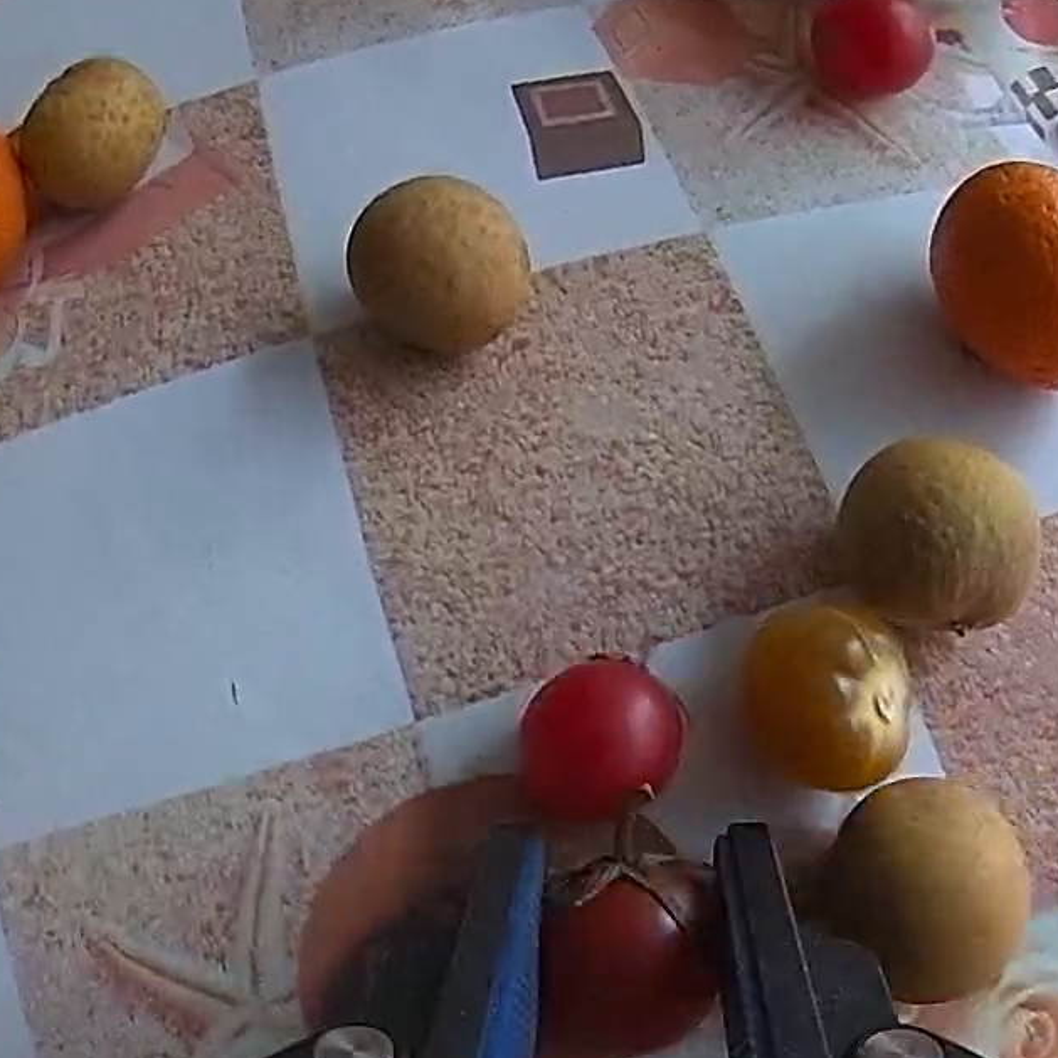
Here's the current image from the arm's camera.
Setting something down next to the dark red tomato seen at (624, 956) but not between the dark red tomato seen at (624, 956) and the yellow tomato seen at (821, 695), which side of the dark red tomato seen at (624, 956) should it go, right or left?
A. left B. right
A
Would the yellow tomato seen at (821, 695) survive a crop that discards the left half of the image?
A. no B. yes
B
